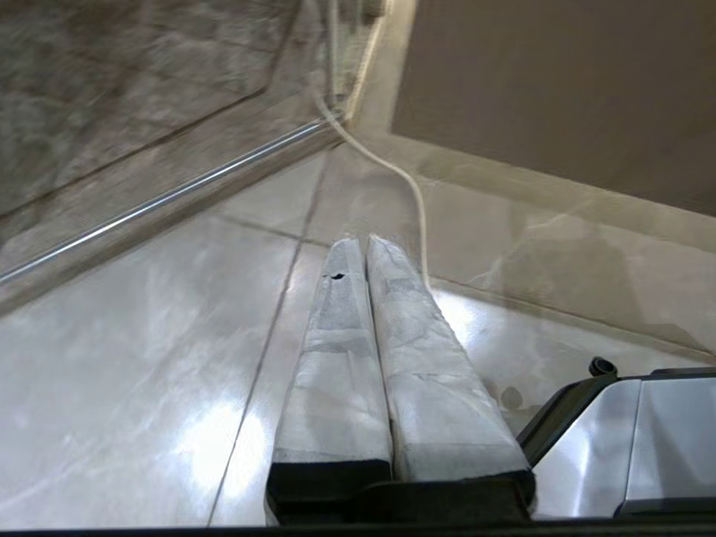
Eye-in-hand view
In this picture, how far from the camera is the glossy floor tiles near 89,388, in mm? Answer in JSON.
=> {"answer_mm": 578}
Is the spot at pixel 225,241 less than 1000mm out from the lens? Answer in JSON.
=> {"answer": true}
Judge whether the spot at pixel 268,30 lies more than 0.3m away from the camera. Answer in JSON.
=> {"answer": true}
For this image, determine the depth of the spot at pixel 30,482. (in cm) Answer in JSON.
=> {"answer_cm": 54.8}
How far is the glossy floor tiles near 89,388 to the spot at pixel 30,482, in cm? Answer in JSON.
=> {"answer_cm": 12.6}
